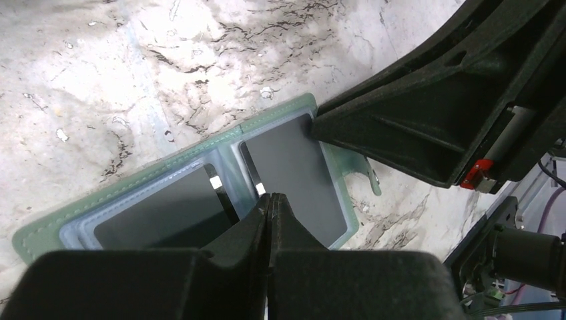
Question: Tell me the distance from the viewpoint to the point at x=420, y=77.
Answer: Approximately 13.5 centimetres

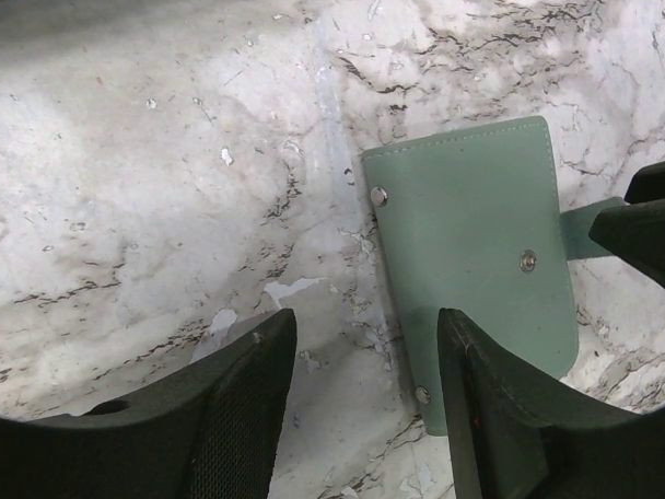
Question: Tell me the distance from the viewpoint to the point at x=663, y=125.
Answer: Approximately 23.4 centimetres

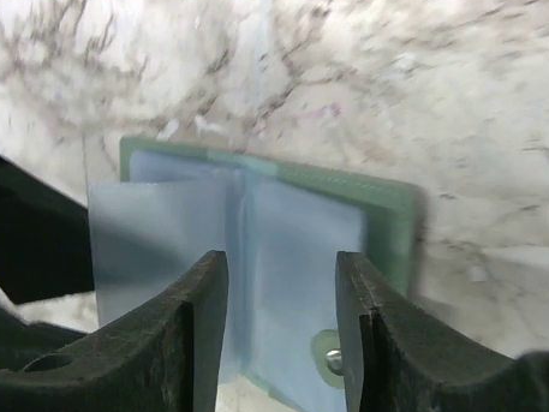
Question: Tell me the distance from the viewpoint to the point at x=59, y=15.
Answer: Approximately 28.7 centimetres

